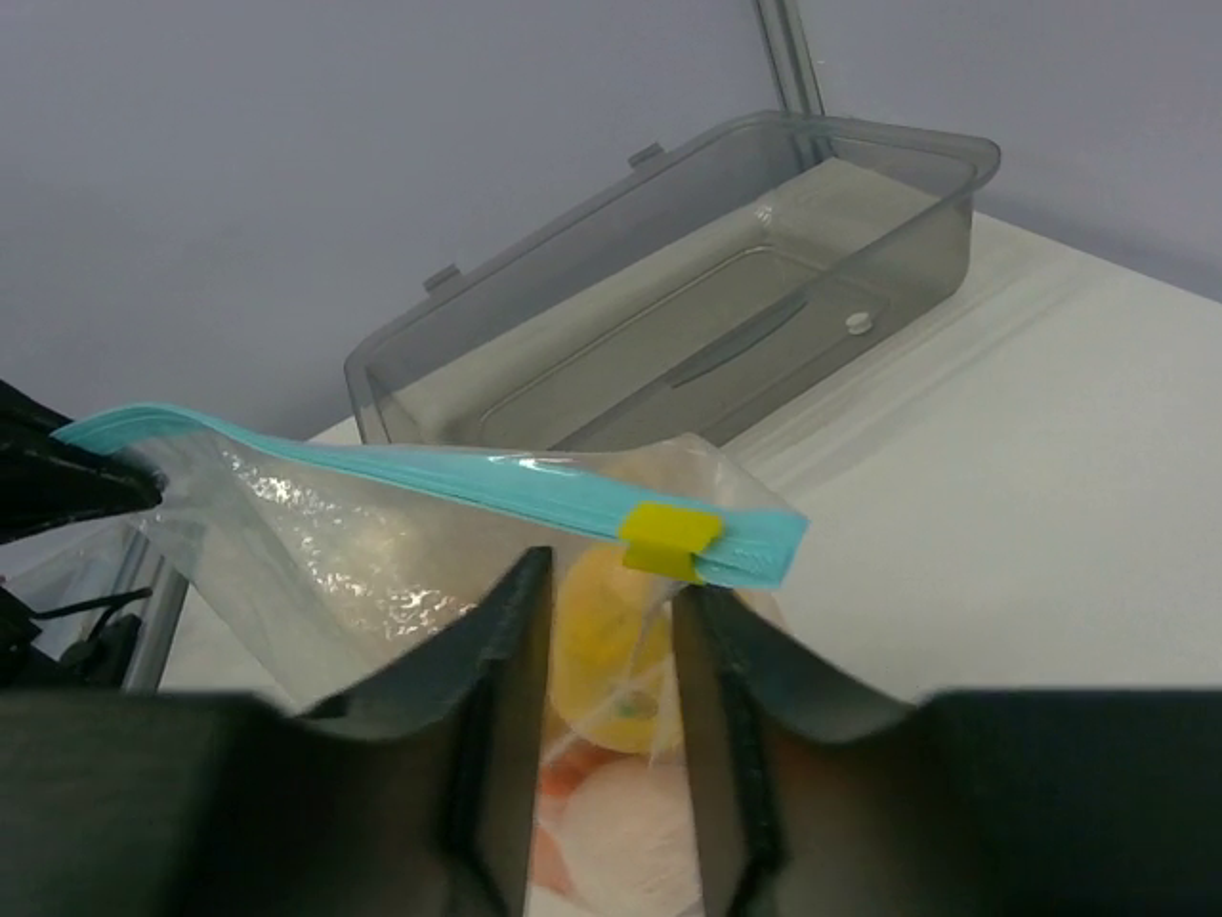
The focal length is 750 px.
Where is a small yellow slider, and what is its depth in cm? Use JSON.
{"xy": [673, 537], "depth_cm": 13.3}
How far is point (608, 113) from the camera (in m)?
0.707
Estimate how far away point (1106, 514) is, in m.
0.336
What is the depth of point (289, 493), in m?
0.226
